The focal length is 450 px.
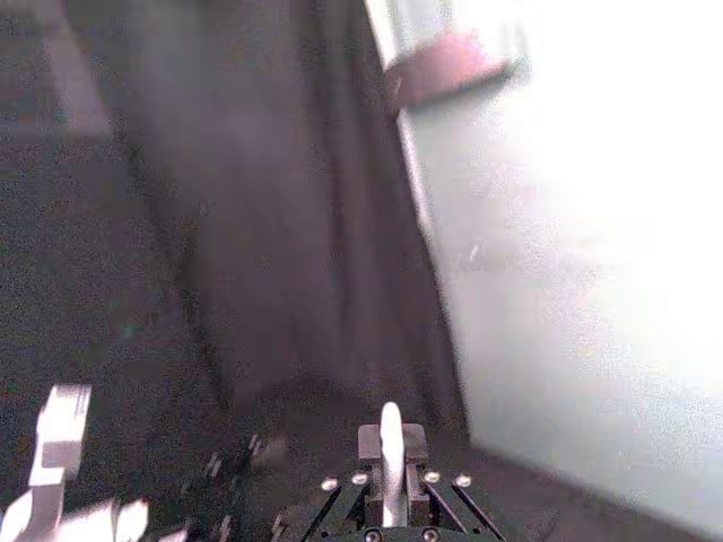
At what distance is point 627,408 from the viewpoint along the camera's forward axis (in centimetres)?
71.7

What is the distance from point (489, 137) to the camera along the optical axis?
2.487 feet

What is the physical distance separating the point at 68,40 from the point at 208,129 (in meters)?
0.229

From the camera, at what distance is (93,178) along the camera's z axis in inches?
27.25

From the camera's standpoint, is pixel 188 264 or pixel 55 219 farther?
pixel 188 264

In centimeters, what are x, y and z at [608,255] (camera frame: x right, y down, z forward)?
(37.4, -2.4, 66.8)

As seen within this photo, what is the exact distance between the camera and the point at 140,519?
1.206 feet

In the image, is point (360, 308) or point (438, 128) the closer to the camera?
point (438, 128)

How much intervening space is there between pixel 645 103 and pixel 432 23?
0.379 m

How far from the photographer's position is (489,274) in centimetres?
84.6

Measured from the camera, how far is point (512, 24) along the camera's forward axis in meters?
0.658

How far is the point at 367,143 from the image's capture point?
0.869 m

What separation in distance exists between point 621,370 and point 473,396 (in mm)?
337

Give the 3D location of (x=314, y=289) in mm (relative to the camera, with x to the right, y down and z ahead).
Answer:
(-93, 36, 897)

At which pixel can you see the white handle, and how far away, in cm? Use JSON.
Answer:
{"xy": [390, 459], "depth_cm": 14.1}

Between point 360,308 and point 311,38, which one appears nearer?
point 311,38

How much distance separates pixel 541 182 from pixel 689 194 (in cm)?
20.2

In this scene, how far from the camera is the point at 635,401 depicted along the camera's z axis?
70.4cm
